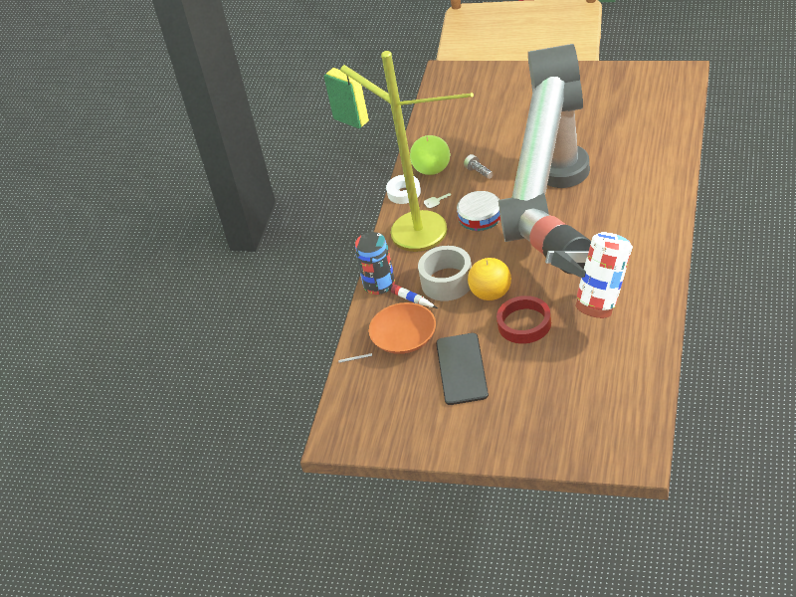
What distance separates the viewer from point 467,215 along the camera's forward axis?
2741mm

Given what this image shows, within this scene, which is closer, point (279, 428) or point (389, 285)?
point (389, 285)

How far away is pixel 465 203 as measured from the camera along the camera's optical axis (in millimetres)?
2767

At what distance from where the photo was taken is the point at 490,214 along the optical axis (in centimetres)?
273.4

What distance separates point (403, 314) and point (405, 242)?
19.3 cm

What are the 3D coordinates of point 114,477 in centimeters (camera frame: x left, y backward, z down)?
(71.5, -363.8, 45.1)

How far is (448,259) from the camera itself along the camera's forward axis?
2680 millimetres

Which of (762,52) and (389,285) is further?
(762,52)

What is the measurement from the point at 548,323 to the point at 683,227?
352mm

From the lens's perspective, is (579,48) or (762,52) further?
(762,52)

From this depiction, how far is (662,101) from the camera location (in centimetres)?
295.4

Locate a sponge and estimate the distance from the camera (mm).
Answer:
[345,99], 2650 mm

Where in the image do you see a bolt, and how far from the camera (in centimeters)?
(475, 165), 286.6 centimeters

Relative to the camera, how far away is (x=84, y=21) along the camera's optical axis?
520.1cm

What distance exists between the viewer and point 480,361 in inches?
98.63

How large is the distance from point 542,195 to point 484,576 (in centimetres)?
103.8

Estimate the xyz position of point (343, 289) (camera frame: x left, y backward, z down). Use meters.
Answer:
(0.151, -4.004, -0.026)

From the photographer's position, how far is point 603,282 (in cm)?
242.1

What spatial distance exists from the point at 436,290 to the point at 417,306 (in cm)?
5.2
